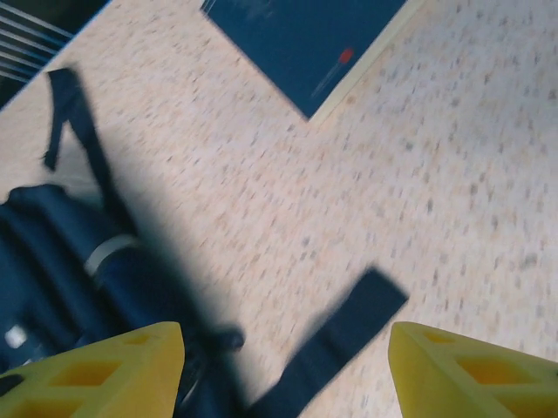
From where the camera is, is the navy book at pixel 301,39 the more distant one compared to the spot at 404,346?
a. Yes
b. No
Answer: a
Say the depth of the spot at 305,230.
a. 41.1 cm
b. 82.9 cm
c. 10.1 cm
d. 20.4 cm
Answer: d
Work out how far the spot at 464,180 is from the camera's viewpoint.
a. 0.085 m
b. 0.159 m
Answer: b
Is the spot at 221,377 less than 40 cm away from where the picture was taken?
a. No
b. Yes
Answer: b
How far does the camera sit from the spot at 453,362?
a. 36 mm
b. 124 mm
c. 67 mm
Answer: c
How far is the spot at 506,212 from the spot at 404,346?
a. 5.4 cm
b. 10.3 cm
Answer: b
